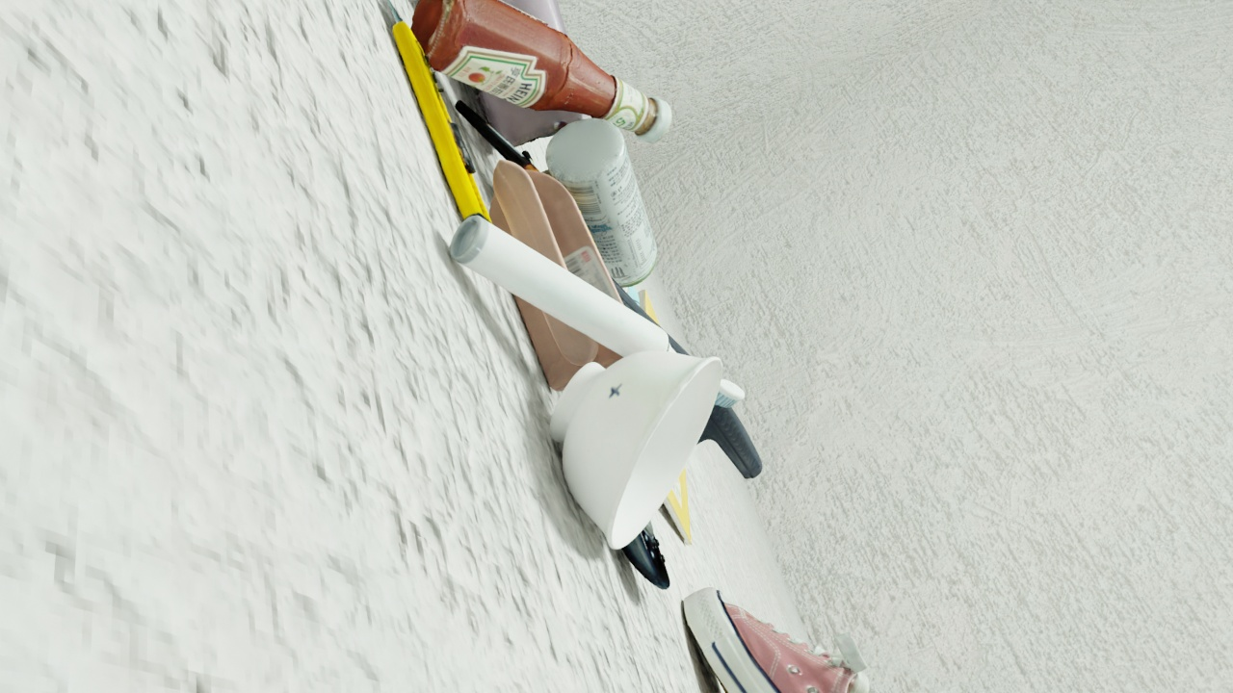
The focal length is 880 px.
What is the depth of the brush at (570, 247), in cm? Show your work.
Edges: (501, 160), (583, 365)
Actual size across the view ≈ 14.0 cm
Apparent size = √((583 - 501)² + (365 - 160)²) = 221 px
Distance from the camera = focal length · actual size / apparent size = 880 · 14.0 / 221 = 55.7 cm
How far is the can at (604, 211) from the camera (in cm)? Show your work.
Edges: (576, 121), (627, 286)
Actual size across the view ≈ 13.3 cm
Apparent size = √((627 - 576)² + (286 - 121)²) = 173 px
Distance from the camera = focal length · actual size / apparent size = 880 · 13.3 / 173 = 67.7 cm
